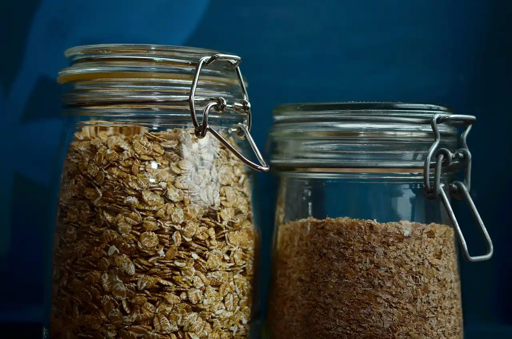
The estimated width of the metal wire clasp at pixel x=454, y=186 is 2.4 cm.
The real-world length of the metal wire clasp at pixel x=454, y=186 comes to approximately 7.7 cm.
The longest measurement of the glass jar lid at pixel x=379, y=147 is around 10.4 cm.
